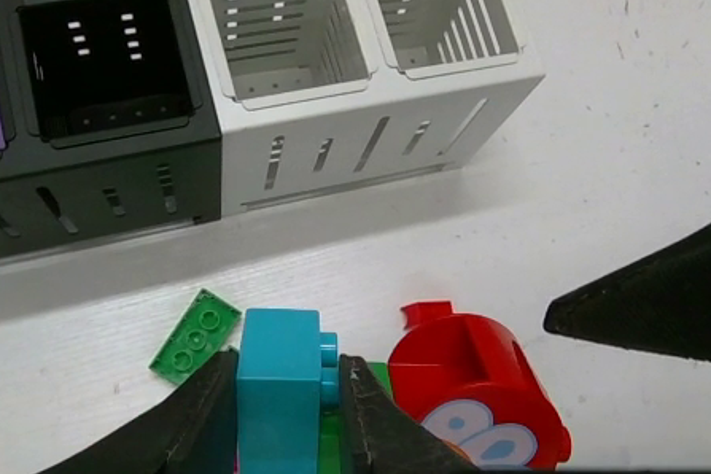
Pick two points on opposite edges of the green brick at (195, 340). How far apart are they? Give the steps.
Physical span: about 6.4 cm
Edge pixels: (168, 381), (223, 300)
Span in the image = sqrt((223 - 168)^2 + (381 - 300)^2) = 98 px
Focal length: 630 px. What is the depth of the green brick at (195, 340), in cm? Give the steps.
Depth = focal length * physical span / span in the image = 630 * 6.4 / 98 = 41.1 cm
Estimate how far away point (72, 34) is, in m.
0.344
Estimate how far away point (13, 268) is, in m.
0.416
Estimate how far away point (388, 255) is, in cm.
45.6
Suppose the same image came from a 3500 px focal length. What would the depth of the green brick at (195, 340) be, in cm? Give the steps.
Depth = focal length * physical span / span in the image = 3500 * 6.4 / 98 = 228.6 cm
